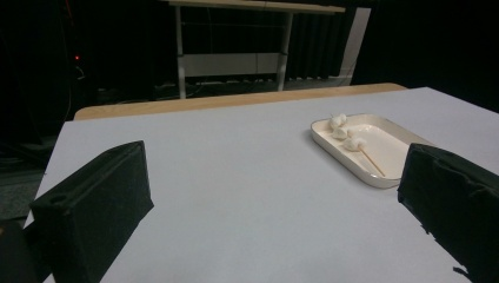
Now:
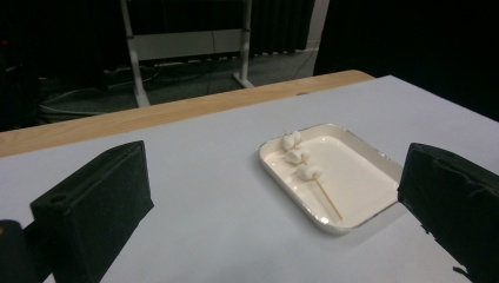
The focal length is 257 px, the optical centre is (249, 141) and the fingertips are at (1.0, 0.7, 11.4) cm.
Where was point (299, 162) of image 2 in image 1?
[345, 137]
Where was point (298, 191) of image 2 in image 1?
[346, 157]
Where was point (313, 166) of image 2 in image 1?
[358, 138]
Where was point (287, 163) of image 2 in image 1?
[335, 139]
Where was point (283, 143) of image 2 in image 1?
[330, 123]
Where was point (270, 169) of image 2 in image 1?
[322, 139]
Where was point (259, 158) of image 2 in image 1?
[310, 133]
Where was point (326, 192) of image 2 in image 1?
[372, 159]
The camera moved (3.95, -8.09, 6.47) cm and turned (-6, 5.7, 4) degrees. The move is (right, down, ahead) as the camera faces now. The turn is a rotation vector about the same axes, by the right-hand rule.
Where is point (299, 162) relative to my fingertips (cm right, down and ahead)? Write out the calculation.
In image 1: (345, 137)
Lens distortion: small
Without the rotation = (345, 137) rotated by (6, -5.7, -4) degrees = (316, 105)
Shift in y = 105 − 162 = -57 px
Pixels from centre = 105 − 141 = -36 px
Depth = (focal length × move down − pixels from centre × move ahead) ÷ shift = (257 × (-8.09) − (-36) × 6.47) ÷ (-57) = (-2079.13 − (-232.92)) ÷ (-57) = -1846.21 ÷ (-57) = 32.4 cm
Right of the camera = (x − centre x) × depth ÷ focal length = (299 − 249) × 32.4 ÷ 257 = 6.3 cm
Down from the camera = (y − centre y) × depth ÷ focal length = (162 − 141) × 32.4 ÷ 257 = 2.6 cm
Offset = (right, down, depth) − fingertips = (6.3, 2.6, 32.4) − (1.0, 0.7, 11.4) = (5.3, 1.9, 21.0) cm
Between the fingers? no
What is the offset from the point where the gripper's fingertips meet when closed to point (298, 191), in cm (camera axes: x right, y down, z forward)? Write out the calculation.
In image 1: (346, 157)
Lens distortion: small
Without the rotation = (346, 157) rotated by (6, -5.7, -4) degrees = (318, 124)
Shift in y = 124 − 191 = -67 px
Pixels from centre = 124 − 141 = -17 px
Depth = (focal length × move down − pixels from centre × move ahead) ÷ shift = (257 × (-8.09) − (-17) × 6.47) ÷ (-67) = (-2079.13 − (-109.99)) ÷ (-67) = -1969.14 ÷ (-67) = 29.4 cm
Right of the camera = (x − centre x) × depth ÷ focal length = (298 − 249) × 29.4 ÷ 257 = 5.6 cm
Down from the camera = (y − centre y) × depth ÷ focal length = (191 − 141) × 29.4 ÷ 257 = 5.7 cm
Offset = (right, down, depth) − fingertips = (5.6, 5.7, 29.4) − (1.0, 0.7, 11.4) = (4.6, 5.0, 18.0) cm
Between the fingers? no
